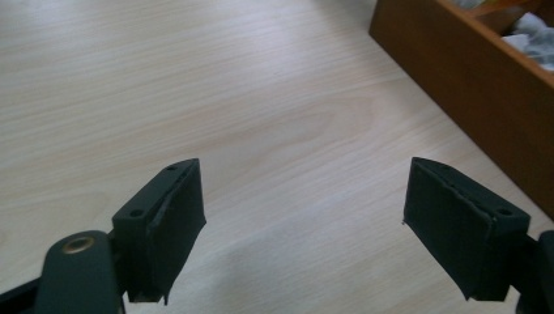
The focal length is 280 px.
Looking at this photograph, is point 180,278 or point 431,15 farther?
point 431,15

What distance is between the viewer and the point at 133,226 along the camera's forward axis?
6.3cm

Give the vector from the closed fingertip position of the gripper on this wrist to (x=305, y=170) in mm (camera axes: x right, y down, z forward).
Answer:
(6, 0, 47)

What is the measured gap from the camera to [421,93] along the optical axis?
191 millimetres

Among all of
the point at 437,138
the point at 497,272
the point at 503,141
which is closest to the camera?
the point at 497,272

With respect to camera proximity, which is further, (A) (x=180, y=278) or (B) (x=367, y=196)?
(B) (x=367, y=196)

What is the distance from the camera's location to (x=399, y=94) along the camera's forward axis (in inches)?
7.51

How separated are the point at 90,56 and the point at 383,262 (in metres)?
0.241

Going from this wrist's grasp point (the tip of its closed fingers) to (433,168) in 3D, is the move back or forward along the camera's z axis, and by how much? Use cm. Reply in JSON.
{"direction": "back", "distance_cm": 2.8}

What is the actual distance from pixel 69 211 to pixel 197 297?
84 millimetres

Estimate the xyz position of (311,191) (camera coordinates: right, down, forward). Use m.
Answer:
(0.019, 0.019, 0.154)

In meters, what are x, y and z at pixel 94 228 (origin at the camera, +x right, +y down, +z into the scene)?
(-0.093, 0.036, 0.143)

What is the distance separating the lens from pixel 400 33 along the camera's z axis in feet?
0.634

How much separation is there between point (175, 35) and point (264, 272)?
192 millimetres

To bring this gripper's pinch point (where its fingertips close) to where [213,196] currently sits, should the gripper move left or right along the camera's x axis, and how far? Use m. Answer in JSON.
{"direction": "left", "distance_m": 0.044}

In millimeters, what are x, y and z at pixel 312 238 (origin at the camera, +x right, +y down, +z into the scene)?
(18, 40, 141)

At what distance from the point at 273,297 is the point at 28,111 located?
19.4cm

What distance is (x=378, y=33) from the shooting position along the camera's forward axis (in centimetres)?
21.3

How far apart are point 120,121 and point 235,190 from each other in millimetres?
91

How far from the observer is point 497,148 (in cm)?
15.5

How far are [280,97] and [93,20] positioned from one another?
0.179m

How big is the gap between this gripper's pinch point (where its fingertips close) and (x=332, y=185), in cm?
4.8

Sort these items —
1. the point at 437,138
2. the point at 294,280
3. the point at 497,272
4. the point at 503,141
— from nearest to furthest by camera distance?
the point at 497,272
the point at 294,280
the point at 503,141
the point at 437,138

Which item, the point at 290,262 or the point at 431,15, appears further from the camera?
the point at 431,15

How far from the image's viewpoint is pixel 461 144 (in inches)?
6.65

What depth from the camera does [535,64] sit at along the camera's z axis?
129 mm

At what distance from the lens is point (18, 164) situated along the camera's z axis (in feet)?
0.533
